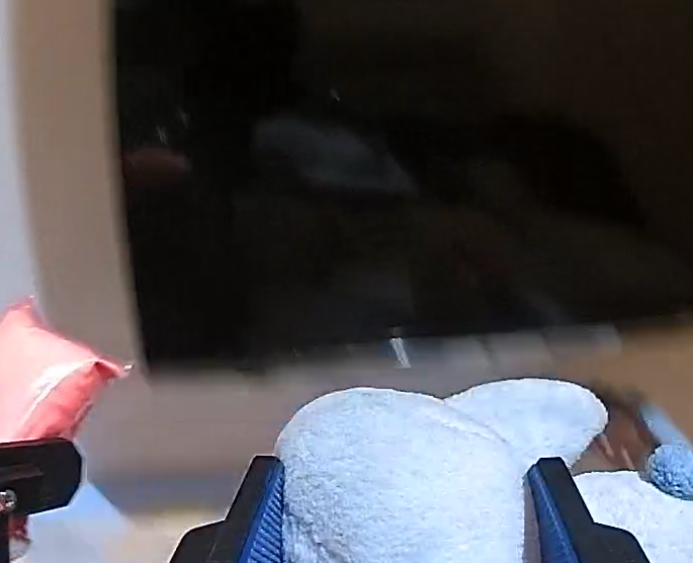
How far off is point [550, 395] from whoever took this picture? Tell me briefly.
The camera is separated from point [550, 395] by 5.9 inches.
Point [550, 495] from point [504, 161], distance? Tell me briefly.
Point [550, 495] and point [504, 161] are 8.6 inches apart.
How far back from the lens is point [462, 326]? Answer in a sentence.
Relative to the camera, point [462, 326] sits at a depth of 12.8 inches.
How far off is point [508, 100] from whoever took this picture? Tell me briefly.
The photo places point [508, 100] at a depth of 11.0 inches.
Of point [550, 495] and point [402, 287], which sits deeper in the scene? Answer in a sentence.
Given point [550, 495] and point [402, 287], the farther one from the lens is point [402, 287].
